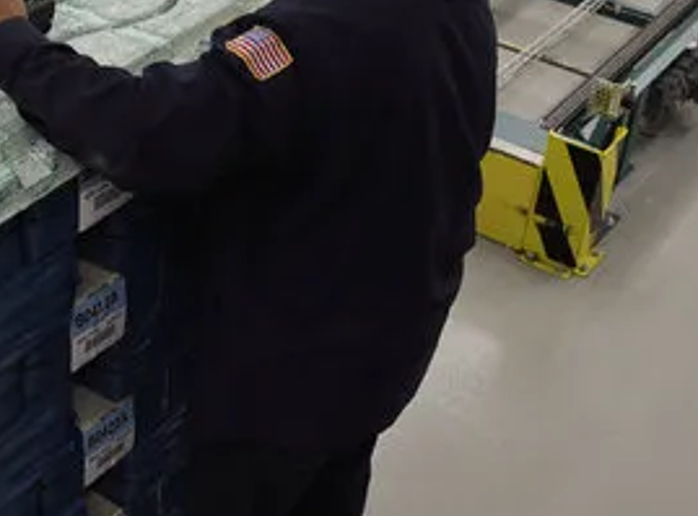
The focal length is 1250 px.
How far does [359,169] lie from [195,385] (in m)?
0.56

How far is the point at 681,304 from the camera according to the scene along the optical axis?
4307mm

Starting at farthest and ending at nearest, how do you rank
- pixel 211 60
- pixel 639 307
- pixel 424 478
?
pixel 639 307
pixel 424 478
pixel 211 60

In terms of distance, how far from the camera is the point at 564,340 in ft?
13.4

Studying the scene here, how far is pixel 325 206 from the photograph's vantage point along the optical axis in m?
2.04

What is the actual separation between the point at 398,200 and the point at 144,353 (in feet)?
2.17

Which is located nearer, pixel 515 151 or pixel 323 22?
pixel 323 22

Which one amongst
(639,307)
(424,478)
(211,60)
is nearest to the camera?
(211,60)

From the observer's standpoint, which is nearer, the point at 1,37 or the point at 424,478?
the point at 1,37

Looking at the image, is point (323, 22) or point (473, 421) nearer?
point (323, 22)

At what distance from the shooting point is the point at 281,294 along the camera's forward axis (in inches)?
83.6

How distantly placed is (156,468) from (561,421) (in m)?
1.50

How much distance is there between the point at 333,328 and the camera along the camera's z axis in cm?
215

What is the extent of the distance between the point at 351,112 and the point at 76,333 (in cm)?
66

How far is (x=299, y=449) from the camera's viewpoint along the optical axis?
228 centimetres

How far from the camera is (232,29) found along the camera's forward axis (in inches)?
78.6

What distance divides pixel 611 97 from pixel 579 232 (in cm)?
47

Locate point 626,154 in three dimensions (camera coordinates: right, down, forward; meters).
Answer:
(1.01, -0.38, 4.80)

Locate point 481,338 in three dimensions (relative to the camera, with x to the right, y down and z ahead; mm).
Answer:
(411, 255, 4044)

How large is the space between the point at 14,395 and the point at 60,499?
0.35m

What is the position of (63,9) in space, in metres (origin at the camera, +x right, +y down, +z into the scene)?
(-0.55, -0.48, 2.37)

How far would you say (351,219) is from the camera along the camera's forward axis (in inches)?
80.9

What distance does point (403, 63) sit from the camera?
1.95m
